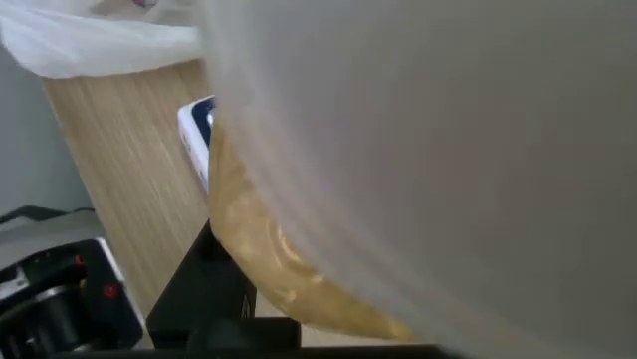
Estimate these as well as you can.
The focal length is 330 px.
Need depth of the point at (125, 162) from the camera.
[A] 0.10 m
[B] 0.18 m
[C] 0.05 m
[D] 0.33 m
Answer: [D]
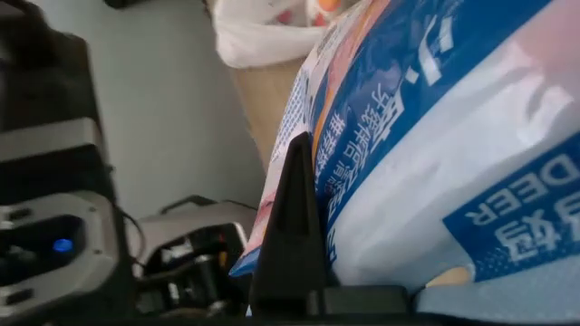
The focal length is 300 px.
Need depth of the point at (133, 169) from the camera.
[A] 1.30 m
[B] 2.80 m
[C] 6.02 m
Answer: [A]
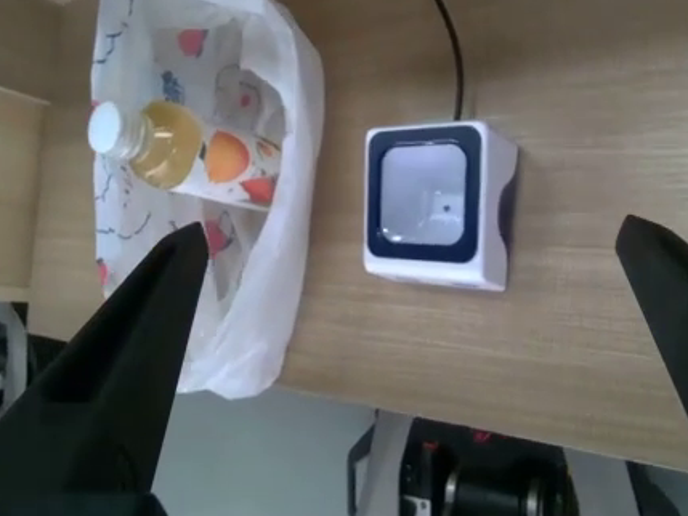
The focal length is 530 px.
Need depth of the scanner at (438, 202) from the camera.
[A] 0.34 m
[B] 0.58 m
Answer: [A]
